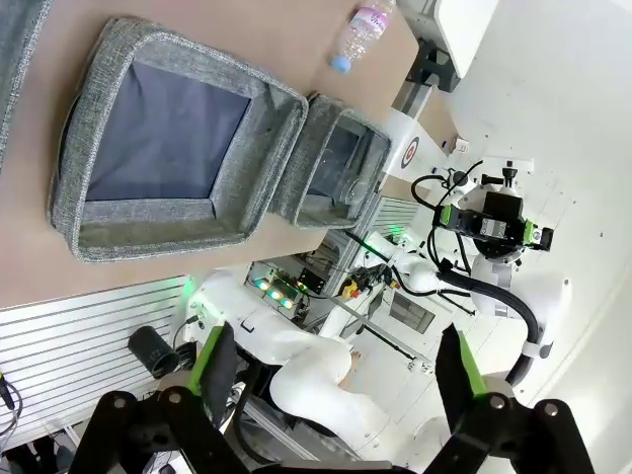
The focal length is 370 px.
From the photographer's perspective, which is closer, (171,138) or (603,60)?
(171,138)

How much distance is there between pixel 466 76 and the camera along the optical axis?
123.39 inches

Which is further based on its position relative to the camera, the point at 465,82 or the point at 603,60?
the point at 465,82

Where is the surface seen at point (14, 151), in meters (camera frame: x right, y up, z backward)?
(-0.274, 0.079, -0.248)

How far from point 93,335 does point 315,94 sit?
629 millimetres

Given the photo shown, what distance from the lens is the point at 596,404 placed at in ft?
6.137

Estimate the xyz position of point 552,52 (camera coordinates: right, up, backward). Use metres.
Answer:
(2.105, 1.667, -2.519)

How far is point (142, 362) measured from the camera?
73.1 cm

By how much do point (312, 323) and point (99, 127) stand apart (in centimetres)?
231.6

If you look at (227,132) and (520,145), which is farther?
(520,145)

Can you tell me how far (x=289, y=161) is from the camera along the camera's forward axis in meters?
0.594

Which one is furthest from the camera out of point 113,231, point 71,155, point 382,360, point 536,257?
point 382,360

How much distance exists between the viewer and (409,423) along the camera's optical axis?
10.945 ft

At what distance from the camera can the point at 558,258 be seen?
2.874 m

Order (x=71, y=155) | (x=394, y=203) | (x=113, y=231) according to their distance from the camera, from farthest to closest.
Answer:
(x=394, y=203)
(x=113, y=231)
(x=71, y=155)

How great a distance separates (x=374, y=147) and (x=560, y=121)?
301.1 centimetres

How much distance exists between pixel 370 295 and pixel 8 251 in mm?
2338

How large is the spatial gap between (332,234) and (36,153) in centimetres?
168.3

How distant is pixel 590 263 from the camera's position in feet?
8.945

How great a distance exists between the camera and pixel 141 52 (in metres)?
0.298

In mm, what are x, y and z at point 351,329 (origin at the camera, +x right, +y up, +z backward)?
(257, -661, -2573)

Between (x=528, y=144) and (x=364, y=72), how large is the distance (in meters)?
2.997

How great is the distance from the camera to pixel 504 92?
2967 millimetres
